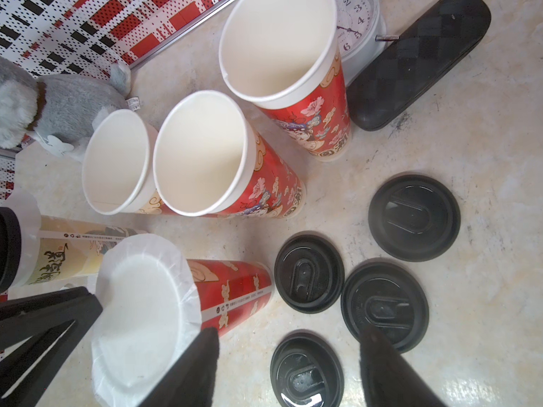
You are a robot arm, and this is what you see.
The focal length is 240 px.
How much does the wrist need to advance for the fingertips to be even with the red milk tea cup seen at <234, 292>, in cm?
~10.9 cm
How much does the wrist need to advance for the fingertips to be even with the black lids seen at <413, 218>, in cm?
~16.2 cm
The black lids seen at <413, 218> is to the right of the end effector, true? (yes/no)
yes
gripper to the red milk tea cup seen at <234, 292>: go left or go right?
left
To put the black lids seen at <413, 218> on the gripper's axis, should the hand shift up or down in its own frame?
down
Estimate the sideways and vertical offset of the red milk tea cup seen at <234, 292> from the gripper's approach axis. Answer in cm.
left by 5.1 cm, then down by 8.0 cm
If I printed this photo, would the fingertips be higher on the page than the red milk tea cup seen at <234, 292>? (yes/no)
no
